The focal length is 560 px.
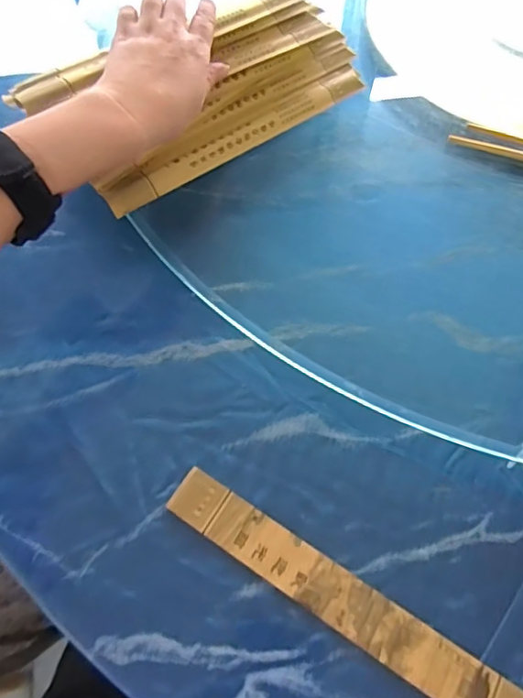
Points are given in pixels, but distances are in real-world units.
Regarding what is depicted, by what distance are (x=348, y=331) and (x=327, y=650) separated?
0.210m

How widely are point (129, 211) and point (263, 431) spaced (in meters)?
0.199

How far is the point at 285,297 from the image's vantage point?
441mm

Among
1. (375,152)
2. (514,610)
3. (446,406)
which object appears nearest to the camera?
(514,610)

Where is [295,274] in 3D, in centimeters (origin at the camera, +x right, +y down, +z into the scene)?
(2.8, -6.1, 44.9)

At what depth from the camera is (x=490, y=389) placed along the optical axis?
0.404m

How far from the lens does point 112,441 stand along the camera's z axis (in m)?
0.397

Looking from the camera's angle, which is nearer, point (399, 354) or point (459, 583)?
point (459, 583)

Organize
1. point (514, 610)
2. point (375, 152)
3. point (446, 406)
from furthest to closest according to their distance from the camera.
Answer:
point (375, 152) → point (446, 406) → point (514, 610)

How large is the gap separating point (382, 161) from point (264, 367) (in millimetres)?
215

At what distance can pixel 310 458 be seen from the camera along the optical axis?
0.394 metres

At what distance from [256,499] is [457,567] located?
0.135 meters

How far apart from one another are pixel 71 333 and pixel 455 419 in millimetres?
289

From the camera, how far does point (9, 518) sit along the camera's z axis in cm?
37.6

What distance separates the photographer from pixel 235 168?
46.3 cm

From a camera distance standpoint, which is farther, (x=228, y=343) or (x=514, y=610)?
(x=228, y=343)

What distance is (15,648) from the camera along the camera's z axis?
654 mm

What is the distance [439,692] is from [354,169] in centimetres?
37.9

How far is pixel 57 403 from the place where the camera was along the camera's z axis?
409 mm

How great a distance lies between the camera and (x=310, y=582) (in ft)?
1.170

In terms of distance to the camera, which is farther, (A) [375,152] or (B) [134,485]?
(A) [375,152]

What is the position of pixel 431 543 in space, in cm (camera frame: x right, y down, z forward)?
(11.0, 12.5, 36.9)

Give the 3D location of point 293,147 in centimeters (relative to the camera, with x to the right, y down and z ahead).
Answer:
(2.8, -17.7, 47.5)
